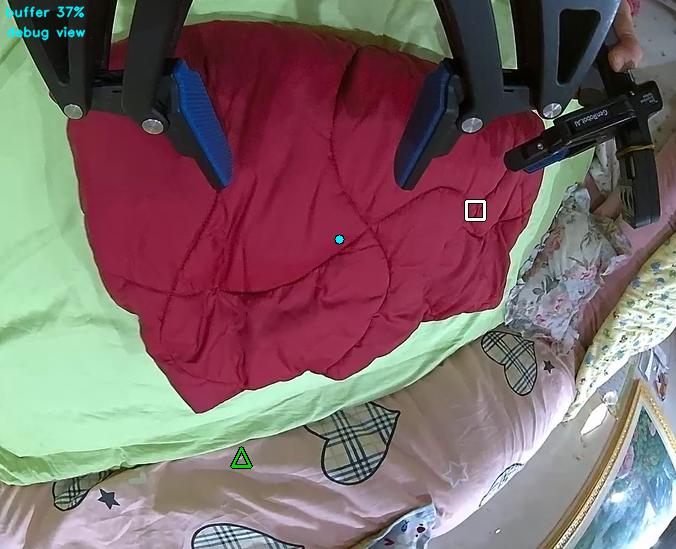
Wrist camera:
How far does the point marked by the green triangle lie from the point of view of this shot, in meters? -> Around 0.415 metres
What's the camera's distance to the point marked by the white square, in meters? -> Around 0.247 metres
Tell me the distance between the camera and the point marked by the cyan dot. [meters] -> Around 0.188 metres
